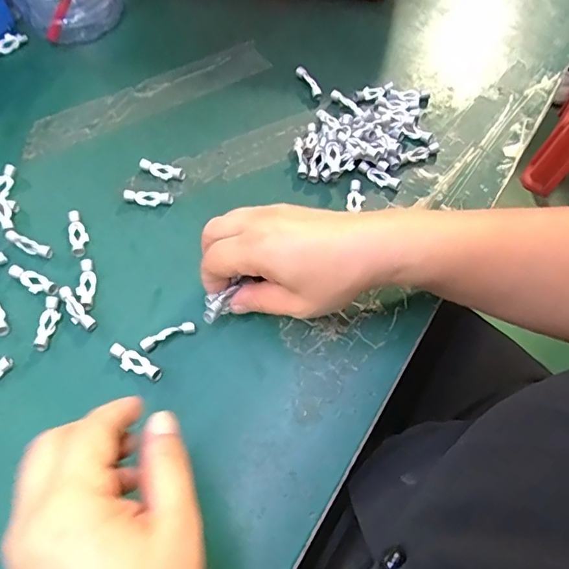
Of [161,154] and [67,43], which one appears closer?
[161,154]

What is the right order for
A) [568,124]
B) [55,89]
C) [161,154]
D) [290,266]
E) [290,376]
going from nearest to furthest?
1. [290,266]
2. [290,376]
3. [161,154]
4. [55,89]
5. [568,124]

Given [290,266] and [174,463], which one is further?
[290,266]

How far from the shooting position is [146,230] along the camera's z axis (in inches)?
14.59

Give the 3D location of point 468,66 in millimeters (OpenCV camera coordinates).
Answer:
(169, -200, 444)

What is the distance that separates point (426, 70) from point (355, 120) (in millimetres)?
106

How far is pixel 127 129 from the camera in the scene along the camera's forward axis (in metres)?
0.414

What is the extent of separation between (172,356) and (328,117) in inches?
9.19

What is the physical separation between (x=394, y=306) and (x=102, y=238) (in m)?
0.222

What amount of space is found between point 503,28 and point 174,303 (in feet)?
1.361

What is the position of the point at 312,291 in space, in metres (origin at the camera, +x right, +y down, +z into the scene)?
(0.016, 0.004, 0.280)

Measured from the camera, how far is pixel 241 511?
28.1 cm

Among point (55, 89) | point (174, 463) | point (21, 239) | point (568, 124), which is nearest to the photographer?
point (174, 463)

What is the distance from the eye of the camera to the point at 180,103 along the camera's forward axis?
1.410ft

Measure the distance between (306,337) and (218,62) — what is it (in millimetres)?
288

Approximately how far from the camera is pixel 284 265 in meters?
0.276

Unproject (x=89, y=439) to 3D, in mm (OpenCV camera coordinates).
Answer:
(-84, 67, 208)

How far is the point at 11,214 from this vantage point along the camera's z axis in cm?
37.4

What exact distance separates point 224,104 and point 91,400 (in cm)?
27.2

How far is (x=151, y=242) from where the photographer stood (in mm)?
365

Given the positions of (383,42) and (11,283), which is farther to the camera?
(383,42)

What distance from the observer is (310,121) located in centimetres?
41.9

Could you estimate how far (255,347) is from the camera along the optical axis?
1.077 ft
